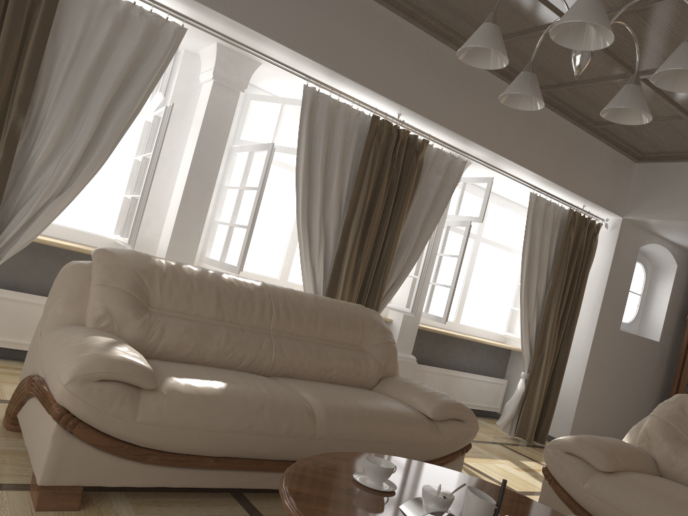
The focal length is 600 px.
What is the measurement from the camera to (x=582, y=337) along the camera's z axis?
230 inches

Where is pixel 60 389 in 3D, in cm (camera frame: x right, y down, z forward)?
(-95, 44, 200)

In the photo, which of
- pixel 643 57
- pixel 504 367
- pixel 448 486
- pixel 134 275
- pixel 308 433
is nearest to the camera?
pixel 448 486

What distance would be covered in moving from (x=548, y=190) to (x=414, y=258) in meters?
1.72

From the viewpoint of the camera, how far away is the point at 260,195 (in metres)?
3.98

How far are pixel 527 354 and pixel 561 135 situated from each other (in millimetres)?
1991

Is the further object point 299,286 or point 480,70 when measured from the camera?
point 299,286

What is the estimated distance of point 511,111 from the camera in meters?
4.77

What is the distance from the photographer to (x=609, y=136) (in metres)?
5.37

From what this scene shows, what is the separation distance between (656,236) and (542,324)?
1776mm

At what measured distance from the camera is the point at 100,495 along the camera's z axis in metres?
2.25

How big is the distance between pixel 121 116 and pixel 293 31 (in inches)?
45.3

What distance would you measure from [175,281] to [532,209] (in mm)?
3520

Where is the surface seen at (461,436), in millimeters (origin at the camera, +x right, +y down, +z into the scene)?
(606, 922, 3079)

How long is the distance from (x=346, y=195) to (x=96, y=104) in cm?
171

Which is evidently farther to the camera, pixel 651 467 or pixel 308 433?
pixel 651 467

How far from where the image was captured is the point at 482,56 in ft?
6.41

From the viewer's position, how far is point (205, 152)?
3963 mm

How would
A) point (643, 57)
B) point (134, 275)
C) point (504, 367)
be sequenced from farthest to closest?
point (504, 367) → point (643, 57) → point (134, 275)

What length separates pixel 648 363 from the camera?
637 centimetres

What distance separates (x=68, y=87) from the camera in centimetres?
314

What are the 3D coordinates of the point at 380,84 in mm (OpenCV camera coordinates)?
(248, -1171, 4033)

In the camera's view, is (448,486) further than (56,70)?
No
